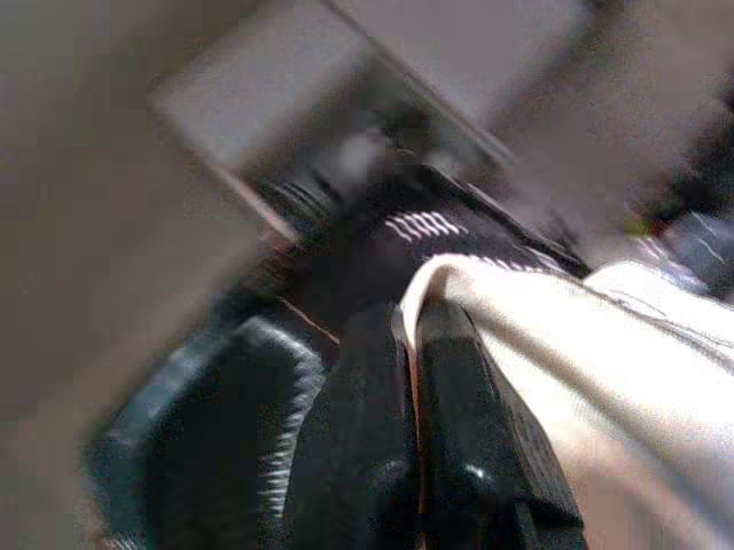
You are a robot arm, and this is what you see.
What's the depth of pixel (535, 337) in this frame? I need it in meters.
=> 0.09 meters
What is the depth value of pixel (420, 352)? I need it in meters.
=> 0.07 meters
How far is pixel (611, 426) from where the picture was taken? I need it in meters.
=> 0.08 meters
Pixel (618, 424) is less than 0.03 meters from camera, true? Write 1 for yes and 0 for no.
=> 0
Roughly how far is pixel (618, 424) from pixel (629, 359) in the actual scene? I need it in meters.
=> 0.01 meters
depth from camera for pixel (598, 445)
I need it in meters.
=> 0.08 meters
How far is it from pixel (535, 337) over to pixel (611, 426)? I need it in meters.
=> 0.02 meters
